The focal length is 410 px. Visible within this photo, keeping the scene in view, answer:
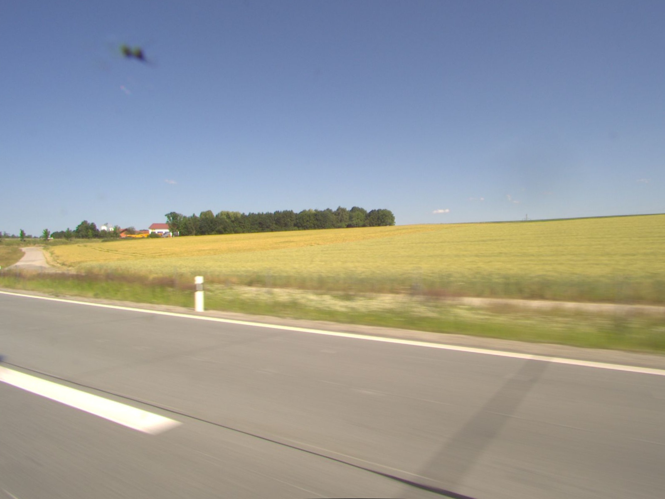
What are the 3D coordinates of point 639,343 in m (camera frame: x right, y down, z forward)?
(6.00, 1.76, 7.65)

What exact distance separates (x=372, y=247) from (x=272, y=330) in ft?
179

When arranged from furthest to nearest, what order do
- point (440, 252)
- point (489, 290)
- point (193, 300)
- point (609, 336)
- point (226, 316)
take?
point (440, 252)
point (489, 290)
point (193, 300)
point (226, 316)
point (609, 336)

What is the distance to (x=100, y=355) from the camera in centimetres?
671

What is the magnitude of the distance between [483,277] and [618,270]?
662 centimetres

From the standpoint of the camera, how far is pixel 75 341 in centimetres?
797

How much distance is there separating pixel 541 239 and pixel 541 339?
55569 millimetres

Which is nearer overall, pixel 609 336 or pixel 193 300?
pixel 609 336

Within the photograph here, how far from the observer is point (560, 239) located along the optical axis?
55510 mm

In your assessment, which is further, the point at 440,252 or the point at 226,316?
the point at 440,252

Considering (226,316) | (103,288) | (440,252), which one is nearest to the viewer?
(226,316)

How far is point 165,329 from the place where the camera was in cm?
916

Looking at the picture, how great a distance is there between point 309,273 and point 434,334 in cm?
2207

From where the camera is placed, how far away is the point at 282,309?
43.2ft

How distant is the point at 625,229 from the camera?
66835mm

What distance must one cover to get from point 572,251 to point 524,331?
33.2 metres

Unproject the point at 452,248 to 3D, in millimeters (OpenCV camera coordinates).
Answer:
(15123, -101, 50439)

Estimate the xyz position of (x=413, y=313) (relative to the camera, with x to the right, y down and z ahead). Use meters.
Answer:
(2.17, 1.64, 10.78)

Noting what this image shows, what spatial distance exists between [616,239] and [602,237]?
18.5ft

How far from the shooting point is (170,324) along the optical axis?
9952 mm

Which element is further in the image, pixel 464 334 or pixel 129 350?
pixel 464 334

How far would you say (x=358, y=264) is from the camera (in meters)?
33.9

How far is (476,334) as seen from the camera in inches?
345
